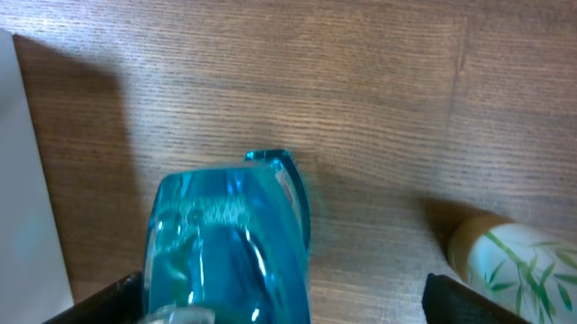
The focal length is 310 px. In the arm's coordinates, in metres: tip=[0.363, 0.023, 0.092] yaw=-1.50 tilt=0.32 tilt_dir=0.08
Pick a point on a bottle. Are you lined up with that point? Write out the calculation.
Bottle: at (533, 271)
Going straight down, the gripper lands at: (296, 211)
Offset right in the image ≈ 0.101 m
Offset up in the image ≈ -0.010 m
Image right, in the arm's axes = (cos(yaw), sin(yaw)) = (cos(-1.50), sin(-1.50)) = (0.071, -0.997)
Image up, in the arm's axes = (-sin(yaw), cos(yaw)) = (0.997, 0.071)
Move = offset right × image right + offset up × image up = 0.101 × (0.071, -0.997) + (-0.010) × (0.997, 0.071) = (-0.003, -0.101) m
Target = tip + move = (0.363, 0.023) + (-0.003, -0.101) = (0.360, -0.078) m
Length of the move = √((-0.003)² + (-0.101)²) = 0.101 m
Lined up (within 0.02 m)? 0.101 ≥ 0.02, so no
